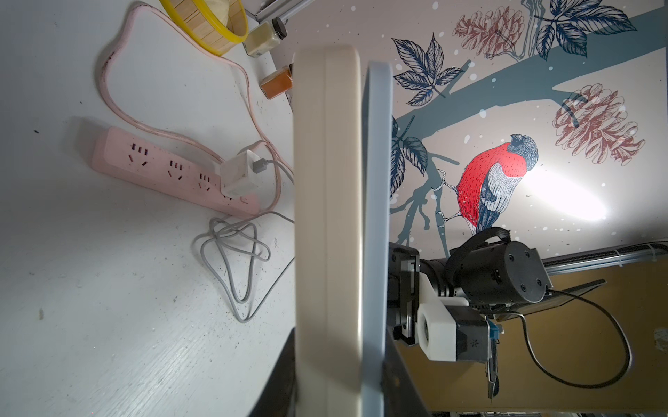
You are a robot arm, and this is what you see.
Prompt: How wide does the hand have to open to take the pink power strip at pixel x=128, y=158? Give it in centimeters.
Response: 4.9 centimeters.

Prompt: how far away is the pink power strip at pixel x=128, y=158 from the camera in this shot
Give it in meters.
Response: 0.254 meters.

